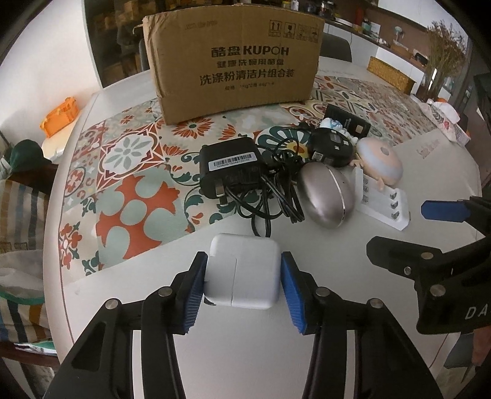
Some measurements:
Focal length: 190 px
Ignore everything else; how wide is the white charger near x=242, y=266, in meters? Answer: Approximately 0.041 m
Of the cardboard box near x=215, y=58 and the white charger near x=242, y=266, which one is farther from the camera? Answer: The cardboard box
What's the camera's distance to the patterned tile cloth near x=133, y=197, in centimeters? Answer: Approximately 16.0 cm
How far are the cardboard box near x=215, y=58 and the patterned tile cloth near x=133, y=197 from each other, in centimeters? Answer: Approximately 17.4 cm
